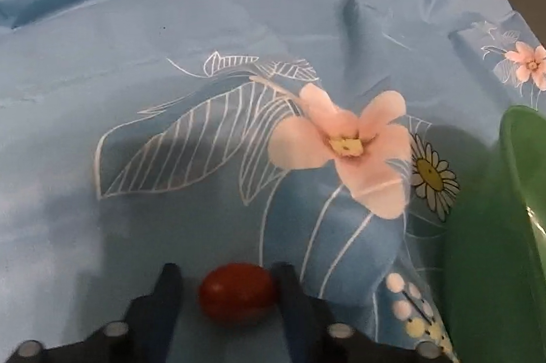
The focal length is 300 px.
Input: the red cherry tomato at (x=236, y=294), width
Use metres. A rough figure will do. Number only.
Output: 0.03
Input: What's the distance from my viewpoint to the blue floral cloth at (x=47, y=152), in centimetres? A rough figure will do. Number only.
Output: 12
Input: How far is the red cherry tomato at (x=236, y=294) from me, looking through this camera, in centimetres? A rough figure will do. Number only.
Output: 11
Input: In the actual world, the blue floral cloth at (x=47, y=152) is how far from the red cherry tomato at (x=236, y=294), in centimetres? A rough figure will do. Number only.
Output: 11
